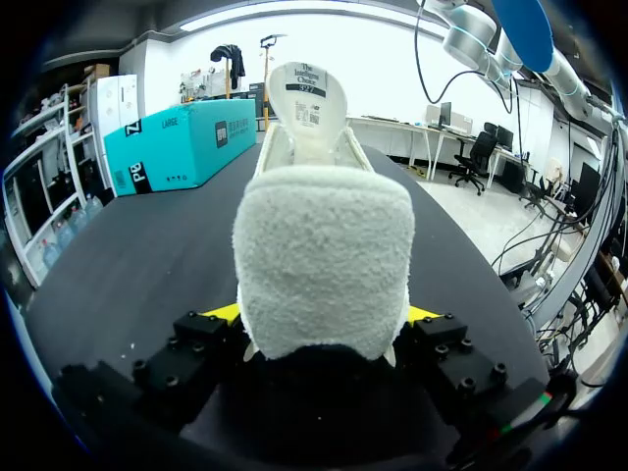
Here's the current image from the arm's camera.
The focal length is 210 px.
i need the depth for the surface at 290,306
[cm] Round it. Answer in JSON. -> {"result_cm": 5}
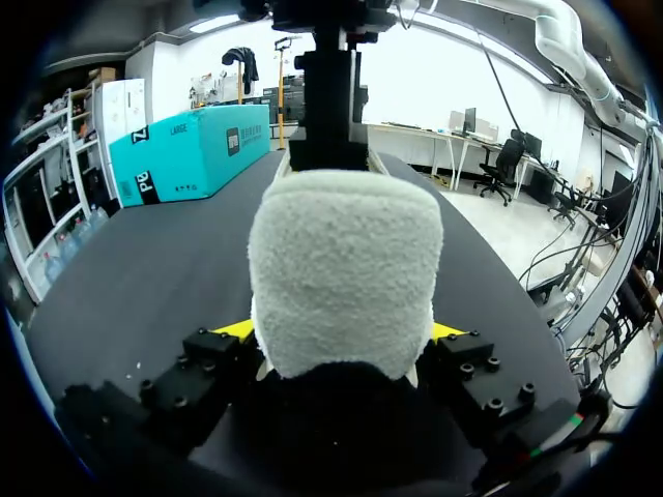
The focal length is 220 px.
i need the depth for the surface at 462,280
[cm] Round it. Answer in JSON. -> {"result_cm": 18}
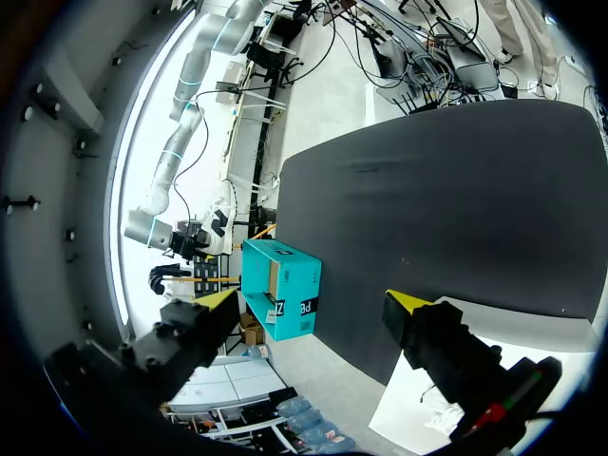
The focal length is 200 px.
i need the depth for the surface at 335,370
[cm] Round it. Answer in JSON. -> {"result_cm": 158}
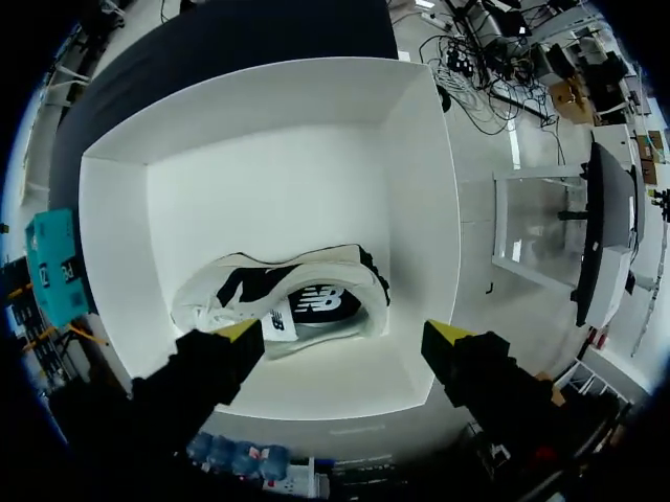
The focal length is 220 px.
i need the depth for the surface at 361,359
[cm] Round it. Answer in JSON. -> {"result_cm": 26}
